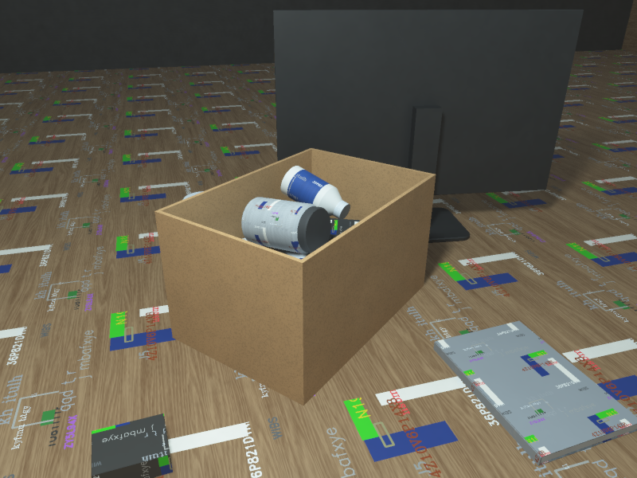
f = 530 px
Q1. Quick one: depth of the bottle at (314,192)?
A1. About 0.881 meters.

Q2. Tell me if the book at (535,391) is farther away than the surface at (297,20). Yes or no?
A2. No.

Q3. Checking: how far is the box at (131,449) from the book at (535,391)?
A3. About 0.524 meters.

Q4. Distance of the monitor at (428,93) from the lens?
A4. About 1.092 meters.

